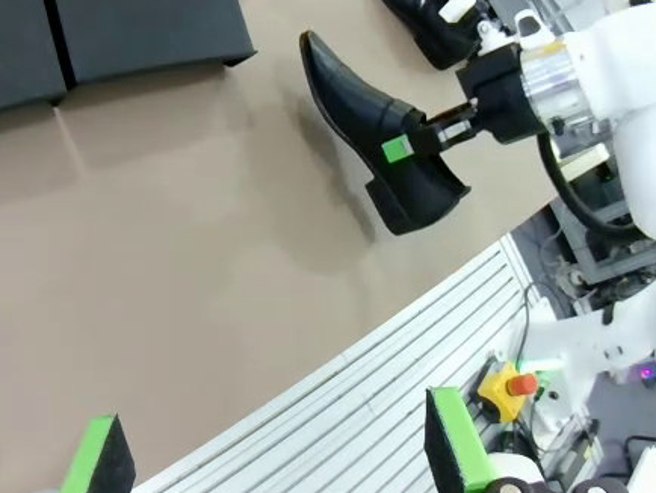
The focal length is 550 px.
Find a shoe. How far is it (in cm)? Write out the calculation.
Location: (414, 189)
Opposite edges: (346, 142), (408, 104)
Span in the image = √((408 − 346)² + (142 − 104)²) = 73 px
Physical span ≈ 8.3 cm
Depth = focal length × physical span / span in the image = 550 × 8.3 / 73 = 62.5 cm
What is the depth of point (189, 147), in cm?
57.9
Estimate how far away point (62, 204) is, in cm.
49.0
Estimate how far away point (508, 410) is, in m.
0.832
